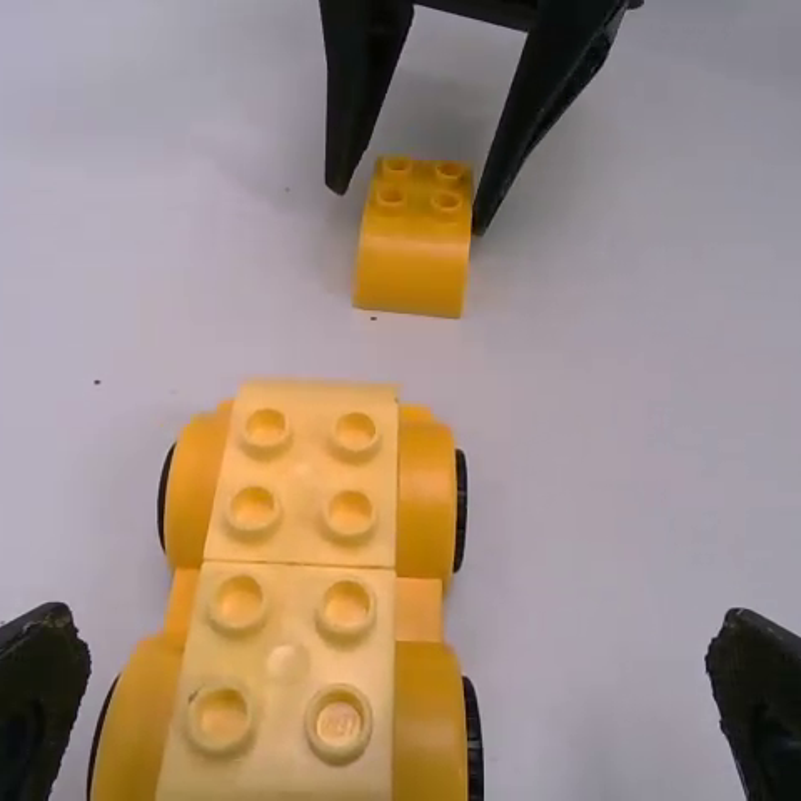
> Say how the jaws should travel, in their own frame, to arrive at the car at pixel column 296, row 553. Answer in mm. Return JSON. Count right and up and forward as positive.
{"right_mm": -16, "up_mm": 4, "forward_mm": 16}
